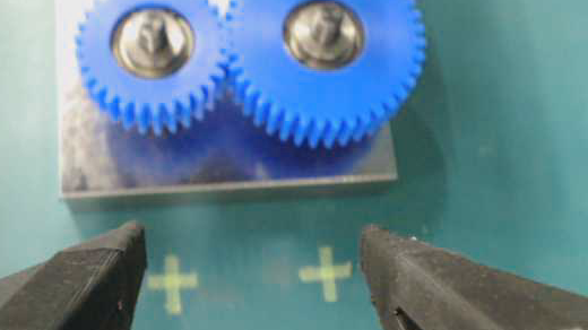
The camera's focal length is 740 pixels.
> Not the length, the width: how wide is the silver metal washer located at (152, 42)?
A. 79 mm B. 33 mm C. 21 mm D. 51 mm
B.
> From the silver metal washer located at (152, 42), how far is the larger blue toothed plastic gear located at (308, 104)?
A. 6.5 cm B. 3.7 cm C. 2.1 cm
A.
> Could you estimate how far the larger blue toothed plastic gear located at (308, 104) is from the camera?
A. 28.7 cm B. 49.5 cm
A.
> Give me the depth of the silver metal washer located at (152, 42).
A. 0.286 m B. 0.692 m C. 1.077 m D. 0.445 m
A.
